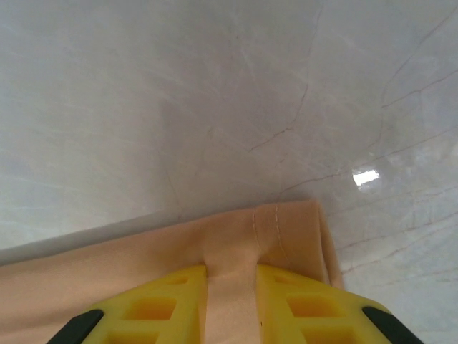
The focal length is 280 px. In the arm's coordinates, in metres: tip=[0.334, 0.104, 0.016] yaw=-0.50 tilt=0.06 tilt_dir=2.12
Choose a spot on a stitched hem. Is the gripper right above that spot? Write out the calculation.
Stitched hem: at (286, 229)
Where the gripper would land: (230, 279)
Offset right in the image ≈ 0.016 m
Offset up in the image ≈ 0.021 m
Image right, in the arm's axes = (cos(yaw), sin(yaw)) = (cos(-0.50), sin(-0.50)) = (0.878, -0.479)
Image up, in the arm's axes = (-sin(yaw), cos(yaw)) = (0.479, 0.878)
Move = offset right · image right + offset up · image up = 0.016 · (0.878, -0.479) + 0.021 · (0.479, 0.878) = (0.024, 0.011) m
Goal = tip + move = (0.334, 0.104) + (0.024, 0.011) = (0.358, 0.115) m
Length of the move = √(0.024² + 0.011²) = 0.026 m
Lined up (within 0.02 m)? 0.026 ≥ 0.02, so no
